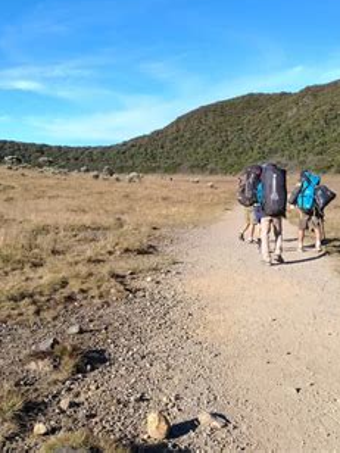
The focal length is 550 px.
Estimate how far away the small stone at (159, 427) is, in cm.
449.2
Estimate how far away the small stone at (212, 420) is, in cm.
470.7
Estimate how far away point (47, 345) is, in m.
6.217
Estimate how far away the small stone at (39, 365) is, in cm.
578.5
